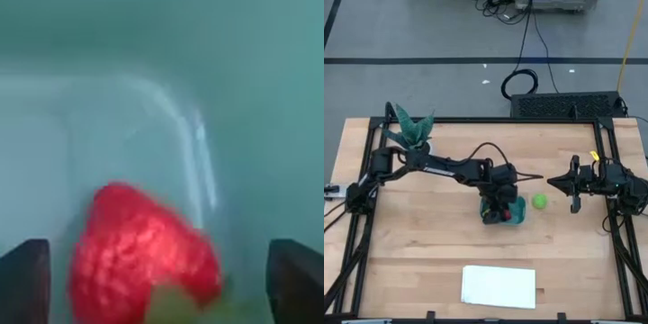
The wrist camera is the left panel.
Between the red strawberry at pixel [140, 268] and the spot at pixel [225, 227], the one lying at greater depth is the spot at pixel [225, 227].
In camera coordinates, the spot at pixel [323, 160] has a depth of 11.5 cm.
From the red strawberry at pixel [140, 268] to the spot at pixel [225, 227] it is 3.4 cm.
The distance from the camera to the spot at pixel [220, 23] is 12.3 cm.
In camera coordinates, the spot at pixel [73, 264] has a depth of 11.2 cm.
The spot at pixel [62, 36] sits 12.3 cm from the camera.
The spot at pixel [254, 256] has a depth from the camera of 13.1 cm.
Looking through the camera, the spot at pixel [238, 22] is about 12.1 cm away.
